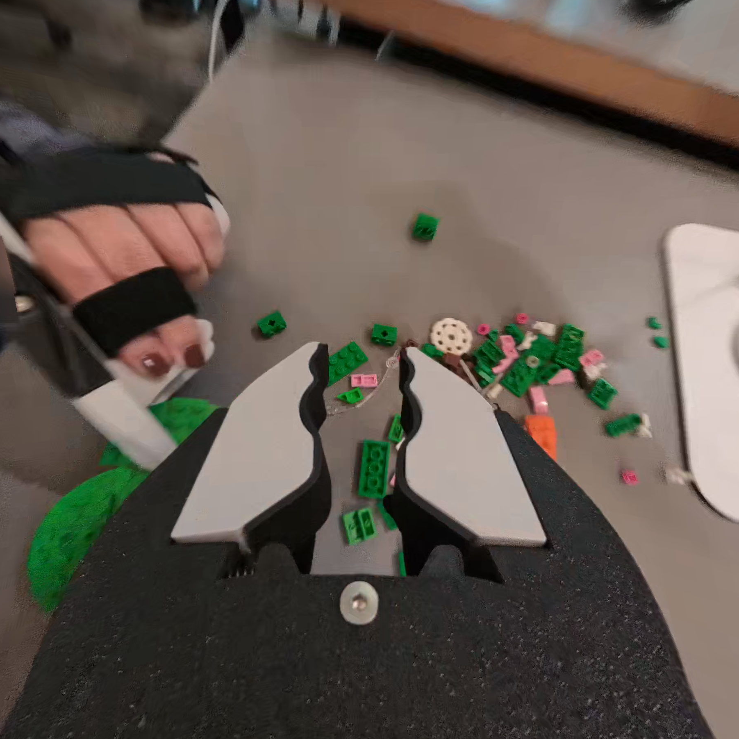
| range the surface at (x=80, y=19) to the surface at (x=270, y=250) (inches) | 78 |
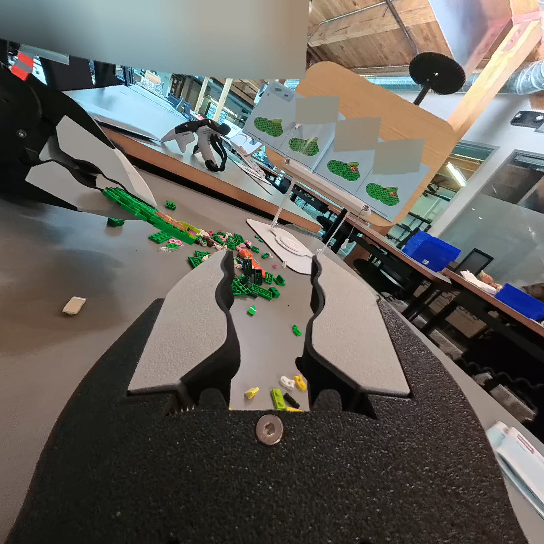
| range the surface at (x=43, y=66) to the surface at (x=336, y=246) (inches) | 94 |
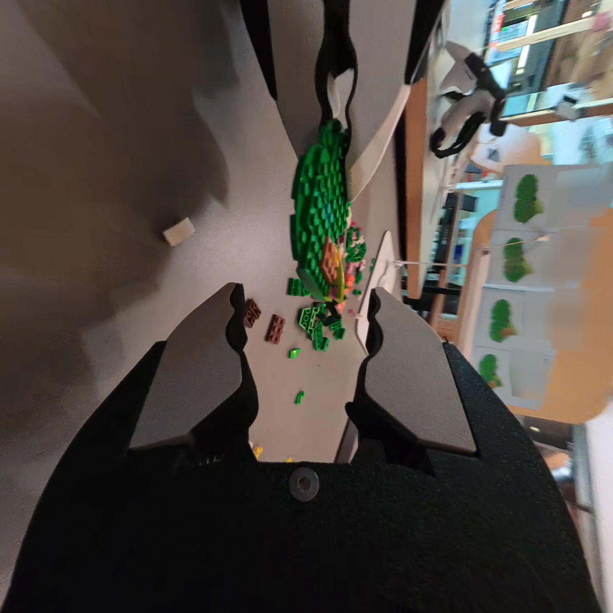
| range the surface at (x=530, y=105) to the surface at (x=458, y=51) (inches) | 253 |
